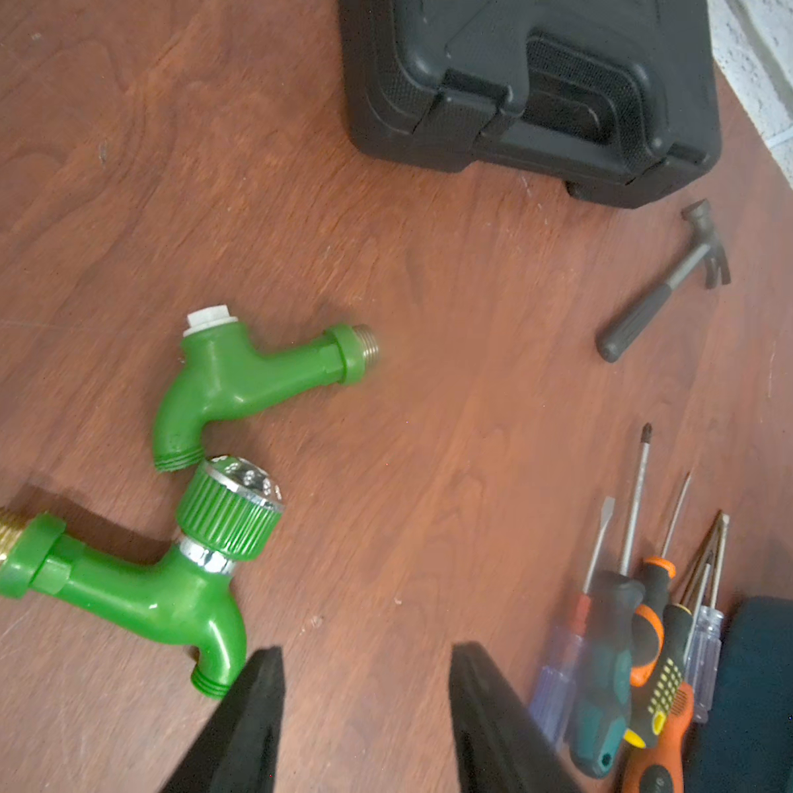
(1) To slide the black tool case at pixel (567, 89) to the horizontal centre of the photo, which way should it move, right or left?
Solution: Left.
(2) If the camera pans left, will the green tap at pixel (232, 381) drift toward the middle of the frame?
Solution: Yes.
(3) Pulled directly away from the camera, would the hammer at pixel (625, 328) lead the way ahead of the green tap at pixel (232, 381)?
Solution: Yes.
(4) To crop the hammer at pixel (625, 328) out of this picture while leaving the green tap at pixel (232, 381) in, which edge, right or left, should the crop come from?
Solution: Right.
